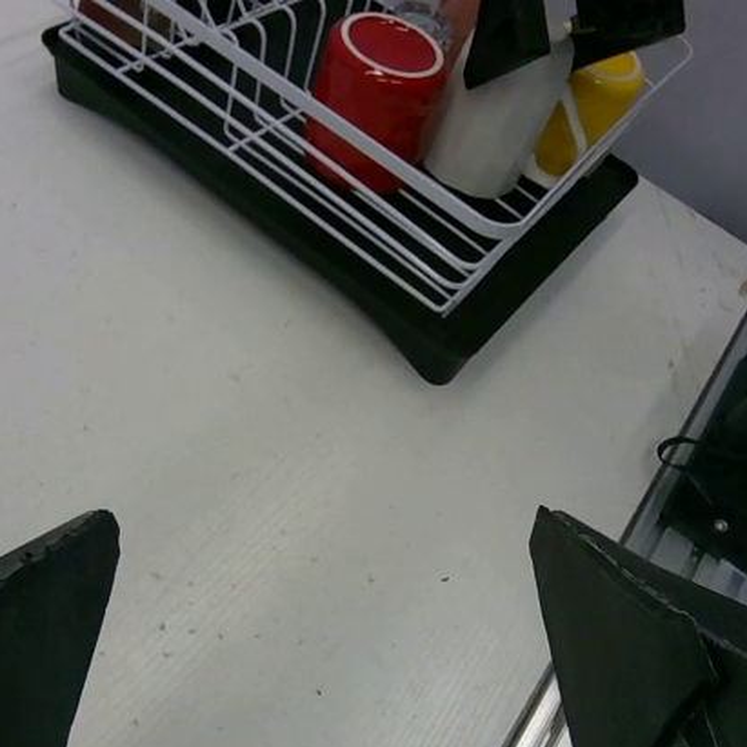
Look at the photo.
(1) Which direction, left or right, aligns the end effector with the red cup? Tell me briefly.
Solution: To line up with the red cup, the gripper must shift right.
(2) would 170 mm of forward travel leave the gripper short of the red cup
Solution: Yep
